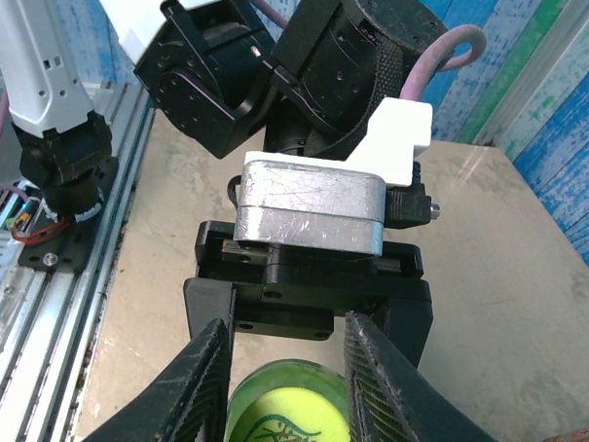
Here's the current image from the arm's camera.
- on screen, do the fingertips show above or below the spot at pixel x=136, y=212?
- Below
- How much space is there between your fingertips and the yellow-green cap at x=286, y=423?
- Around 1.9 centimetres
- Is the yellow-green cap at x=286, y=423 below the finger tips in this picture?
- Yes
